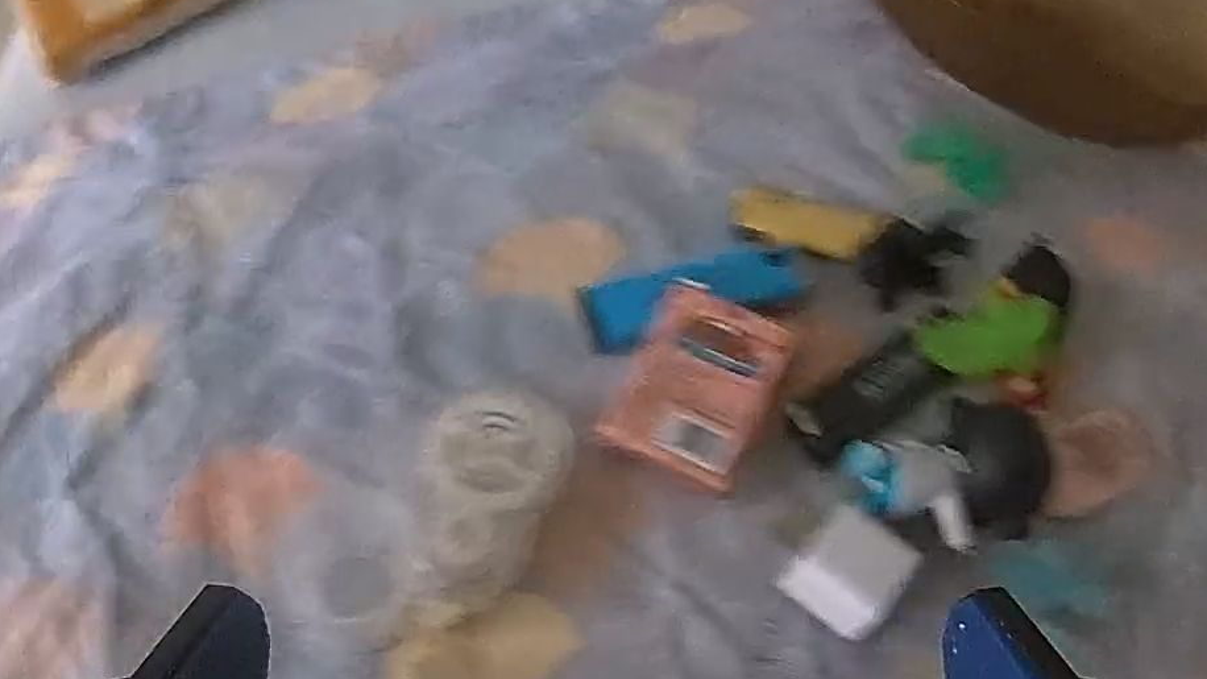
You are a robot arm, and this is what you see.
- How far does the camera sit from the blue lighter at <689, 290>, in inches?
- 10.0 in.
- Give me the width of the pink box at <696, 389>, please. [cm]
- 4.4 cm.
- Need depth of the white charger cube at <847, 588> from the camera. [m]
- 0.207 m.
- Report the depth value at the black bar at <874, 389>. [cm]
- 25.8 cm.
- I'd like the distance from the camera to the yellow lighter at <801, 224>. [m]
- 0.300 m.
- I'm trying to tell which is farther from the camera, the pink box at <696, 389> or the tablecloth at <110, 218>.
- The tablecloth.
